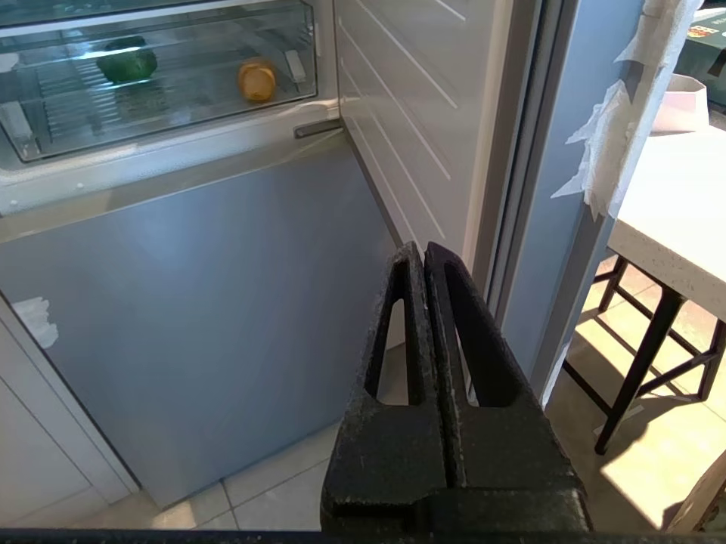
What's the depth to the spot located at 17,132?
~67.7 cm

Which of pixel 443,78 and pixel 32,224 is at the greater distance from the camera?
pixel 32,224

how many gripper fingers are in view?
Two black fingers.

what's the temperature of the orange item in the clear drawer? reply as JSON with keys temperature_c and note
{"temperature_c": null, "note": "can't tell temperature from a photo"}

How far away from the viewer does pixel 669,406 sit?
~136.0 cm

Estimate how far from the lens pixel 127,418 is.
~94.5 cm

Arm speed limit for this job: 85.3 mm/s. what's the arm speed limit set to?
The arm speed limit is 85.3 mm/s.

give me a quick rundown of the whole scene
The gripper is in front of an open fridge, with a clear drawer holding produce at the upper left and a grey panel below it. The open door is on the right with torn white tape on its edge. Beyond it there's a light-topped table with dark legs on a sunlit tile floor.

